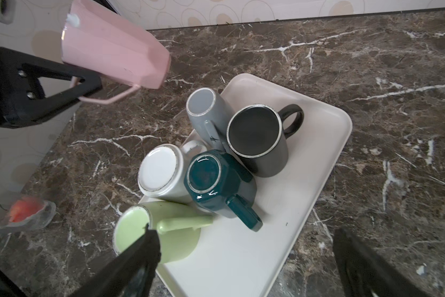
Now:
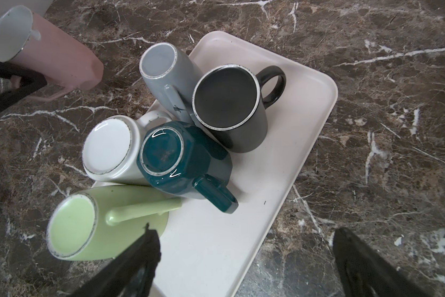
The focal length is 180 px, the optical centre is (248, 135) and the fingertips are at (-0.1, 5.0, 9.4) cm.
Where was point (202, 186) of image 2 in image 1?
[233, 204]
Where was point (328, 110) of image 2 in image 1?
[344, 140]
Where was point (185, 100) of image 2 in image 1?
[219, 132]
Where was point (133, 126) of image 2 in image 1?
[178, 152]
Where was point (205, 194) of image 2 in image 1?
[235, 211]
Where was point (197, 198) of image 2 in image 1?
[227, 216]
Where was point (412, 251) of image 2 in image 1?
[437, 282]
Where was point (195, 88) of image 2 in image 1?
[229, 123]
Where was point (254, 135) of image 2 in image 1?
[277, 162]
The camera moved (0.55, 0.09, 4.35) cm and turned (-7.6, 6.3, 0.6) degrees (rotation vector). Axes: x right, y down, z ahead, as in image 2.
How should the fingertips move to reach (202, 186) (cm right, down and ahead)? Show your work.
Match in image 1: (233, 204)
Lens distortion: small, but non-square pixels can throw off triangulation
Depth by eye ≈ 19.0 cm
Right of the camera ≈ -4.9 cm
Down from the camera ≈ 5.0 cm
From the fingertips = (right, down, depth) − fingertips = (-4.9, 5.0, 19.0) − (-0.1, 5.0, 9.4) = (-4.8, 0.0, 9.6) cm
Would closing now pinch that exact spot? no
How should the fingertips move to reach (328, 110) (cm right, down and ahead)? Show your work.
Match in image 1: (344, 140)
Lens distortion: small
Without the rotation = (344, 140) rotated by (7.6, -6.3, -0.6) degrees = (320, 116)
Shift in x = 320 − 328 = -8 px, too small to triangulate
Depth by eye ≈ 27.1 cm
Right of the camera ≈ 12.2 cm
Down from the camera ≈ -3.6 cm
From the fingertips = (right, down, depth) − fingertips = (12.2, -3.6, 27.1) − (-0.1, 5.0, 9.4) = (12.3, -8.6, 17.7) cm
Would closing now pinch that exact spot? no
